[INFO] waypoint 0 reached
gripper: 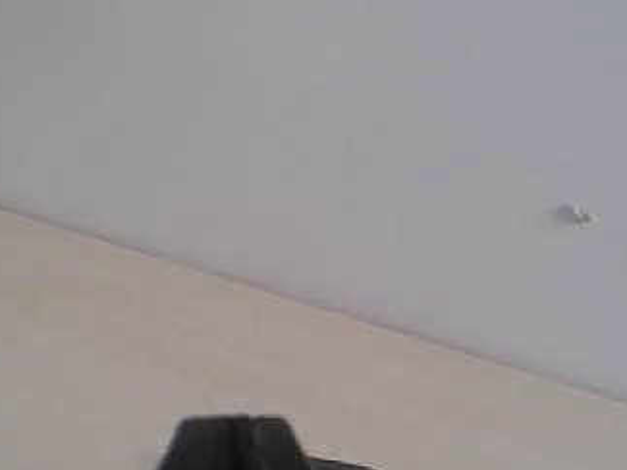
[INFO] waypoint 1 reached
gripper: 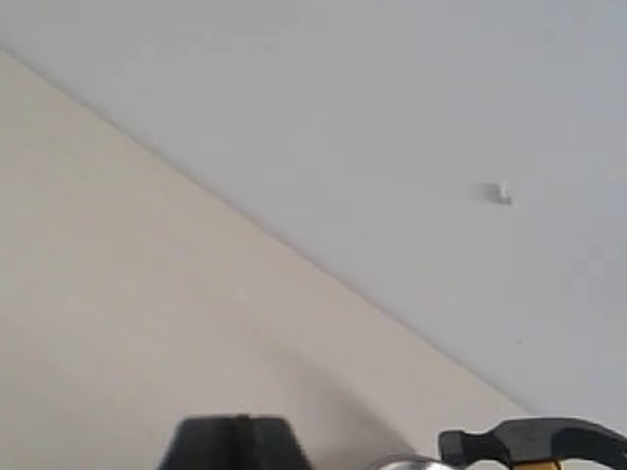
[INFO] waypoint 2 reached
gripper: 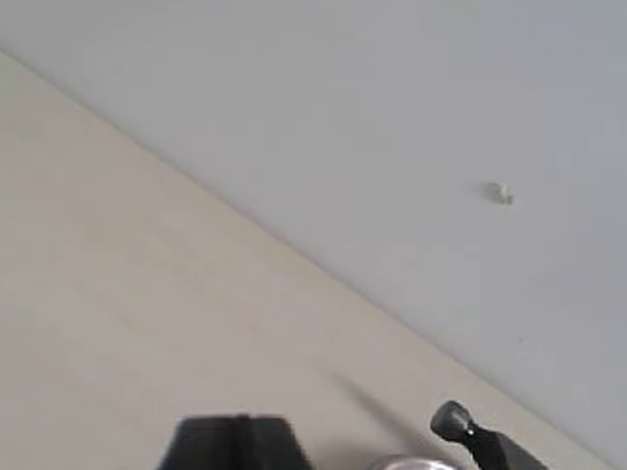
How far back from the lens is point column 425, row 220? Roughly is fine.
0.67 metres.

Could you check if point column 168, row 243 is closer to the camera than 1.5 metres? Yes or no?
Yes.

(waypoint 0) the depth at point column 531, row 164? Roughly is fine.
0.63 metres.

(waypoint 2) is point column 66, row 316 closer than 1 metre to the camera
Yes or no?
Yes.

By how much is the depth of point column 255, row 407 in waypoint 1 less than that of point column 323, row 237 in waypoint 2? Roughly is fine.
0.18 metres.

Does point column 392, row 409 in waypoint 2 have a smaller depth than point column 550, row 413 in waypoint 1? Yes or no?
Yes.

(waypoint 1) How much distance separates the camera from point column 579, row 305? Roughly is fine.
0.68 metres.

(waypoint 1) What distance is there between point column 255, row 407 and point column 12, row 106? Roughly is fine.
0.26 metres.

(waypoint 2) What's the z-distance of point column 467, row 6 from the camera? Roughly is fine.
0.60 metres.

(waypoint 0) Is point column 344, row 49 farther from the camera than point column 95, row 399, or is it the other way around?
Point column 344, row 49.

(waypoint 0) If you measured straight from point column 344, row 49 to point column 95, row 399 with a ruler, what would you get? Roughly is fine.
0.27 metres.

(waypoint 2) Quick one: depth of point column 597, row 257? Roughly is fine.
0.67 metres.

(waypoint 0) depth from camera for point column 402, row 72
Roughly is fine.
0.62 metres.

